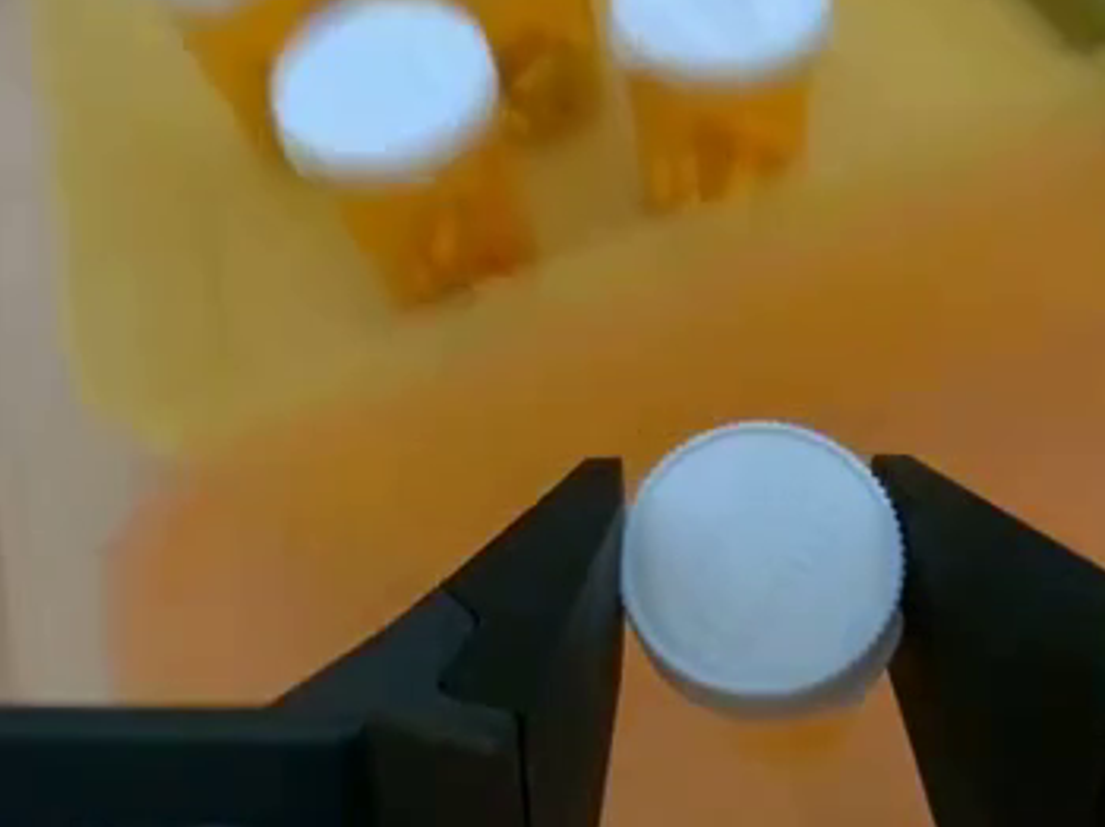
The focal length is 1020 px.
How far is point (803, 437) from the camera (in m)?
0.099
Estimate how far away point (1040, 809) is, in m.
0.068
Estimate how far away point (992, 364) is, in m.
0.234
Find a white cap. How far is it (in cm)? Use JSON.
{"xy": [759, 525], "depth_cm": 9.5}
